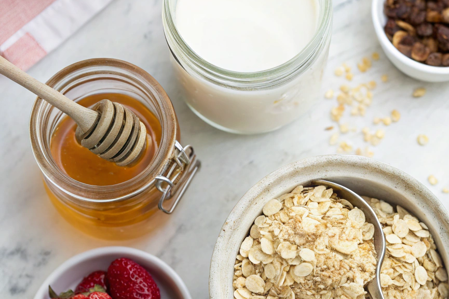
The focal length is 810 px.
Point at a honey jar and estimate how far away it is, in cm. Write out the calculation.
Position in the image: (98, 179)
Edge pixels: (81, 61), (138, 235)
Size in pixels = sqrt((138 - 81)^2 + (235 - 61)^2) = 183 px
Physical size ≈ 10.2 cm
Depth = focal length * physical size / size in pixels = 810 * 10.2 / 183 = 45.1 cm
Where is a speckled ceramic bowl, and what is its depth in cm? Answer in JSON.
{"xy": [364, 185], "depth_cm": 44.6}
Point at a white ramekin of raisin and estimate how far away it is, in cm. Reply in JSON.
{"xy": [439, 13], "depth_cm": 50.8}
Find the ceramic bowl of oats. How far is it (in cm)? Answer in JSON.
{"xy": [326, 281], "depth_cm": 41.4}
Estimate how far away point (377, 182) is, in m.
0.438
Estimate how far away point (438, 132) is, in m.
0.508
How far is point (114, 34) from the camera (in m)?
0.508
